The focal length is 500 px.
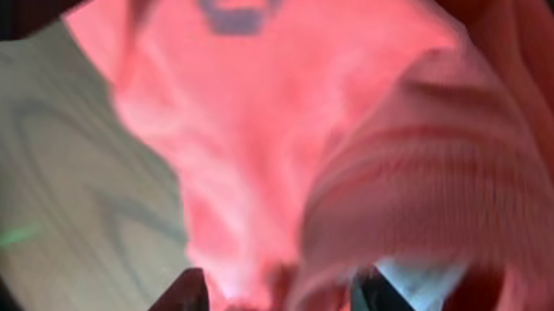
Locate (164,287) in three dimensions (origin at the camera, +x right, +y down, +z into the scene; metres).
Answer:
(-0.065, 0.076, 0.292)

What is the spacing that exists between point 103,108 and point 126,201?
5.7 centimetres

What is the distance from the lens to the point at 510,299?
0.387 feet

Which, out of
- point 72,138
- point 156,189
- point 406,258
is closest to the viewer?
point 406,258

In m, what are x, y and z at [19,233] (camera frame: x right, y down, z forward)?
(-0.196, 0.059, 0.380)

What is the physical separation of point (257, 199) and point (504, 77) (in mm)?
93

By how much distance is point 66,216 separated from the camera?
0.337 meters

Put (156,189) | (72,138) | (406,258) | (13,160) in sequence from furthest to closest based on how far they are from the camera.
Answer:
1. (13,160)
2. (72,138)
3. (156,189)
4. (406,258)

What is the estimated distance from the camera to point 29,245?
374mm

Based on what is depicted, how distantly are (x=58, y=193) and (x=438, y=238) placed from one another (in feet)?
0.958

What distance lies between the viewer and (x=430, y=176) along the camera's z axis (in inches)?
4.68

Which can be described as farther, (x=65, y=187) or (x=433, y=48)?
(x=65, y=187)

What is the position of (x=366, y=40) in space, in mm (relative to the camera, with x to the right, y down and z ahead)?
(26, -33, 143)

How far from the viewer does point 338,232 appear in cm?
11.9

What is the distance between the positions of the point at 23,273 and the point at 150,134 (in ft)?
0.815

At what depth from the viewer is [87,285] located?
0.338 metres

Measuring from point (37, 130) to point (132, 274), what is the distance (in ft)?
0.400

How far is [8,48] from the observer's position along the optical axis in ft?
1.125

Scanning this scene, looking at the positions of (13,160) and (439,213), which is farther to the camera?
(13,160)

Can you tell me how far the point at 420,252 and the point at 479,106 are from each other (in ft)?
0.140

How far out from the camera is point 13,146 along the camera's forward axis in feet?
1.189

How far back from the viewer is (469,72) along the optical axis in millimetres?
129

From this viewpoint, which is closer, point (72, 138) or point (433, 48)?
point (433, 48)
